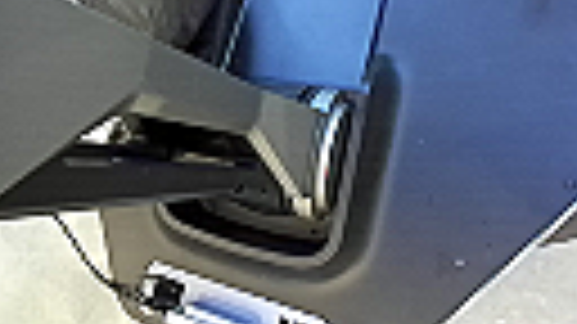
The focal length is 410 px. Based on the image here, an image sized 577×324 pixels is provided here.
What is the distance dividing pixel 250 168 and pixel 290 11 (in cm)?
25.6

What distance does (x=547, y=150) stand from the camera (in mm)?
337

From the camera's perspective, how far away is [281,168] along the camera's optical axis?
30.0cm

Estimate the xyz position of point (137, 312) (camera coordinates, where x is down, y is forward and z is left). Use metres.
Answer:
(0.183, 0.488, 0.183)

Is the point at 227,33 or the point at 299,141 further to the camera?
the point at 227,33

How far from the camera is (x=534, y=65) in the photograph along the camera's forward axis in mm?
350

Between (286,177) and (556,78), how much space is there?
0.781ft

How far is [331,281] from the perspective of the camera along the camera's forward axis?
388mm

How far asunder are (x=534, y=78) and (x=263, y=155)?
9.47 inches

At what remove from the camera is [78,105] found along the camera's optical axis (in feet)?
0.480

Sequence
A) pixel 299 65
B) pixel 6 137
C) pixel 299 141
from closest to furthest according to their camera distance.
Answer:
1. pixel 6 137
2. pixel 299 141
3. pixel 299 65

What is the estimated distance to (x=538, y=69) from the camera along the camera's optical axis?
0.348m

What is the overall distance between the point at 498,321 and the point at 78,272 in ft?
2.687

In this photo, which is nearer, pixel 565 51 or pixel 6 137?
pixel 6 137

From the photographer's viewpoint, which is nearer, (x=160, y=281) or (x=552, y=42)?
(x=552, y=42)

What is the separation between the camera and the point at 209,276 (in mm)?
465

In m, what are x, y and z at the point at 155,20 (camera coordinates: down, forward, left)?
(-0.149, 0.419, 0.139)

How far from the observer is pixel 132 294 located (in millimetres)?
487

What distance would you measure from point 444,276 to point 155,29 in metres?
0.370

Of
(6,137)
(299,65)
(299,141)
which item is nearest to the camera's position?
(6,137)

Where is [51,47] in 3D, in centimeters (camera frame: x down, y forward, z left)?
(-3.9, 13.4, 8.0)

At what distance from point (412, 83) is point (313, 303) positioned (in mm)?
230

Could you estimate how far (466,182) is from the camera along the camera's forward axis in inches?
14.00
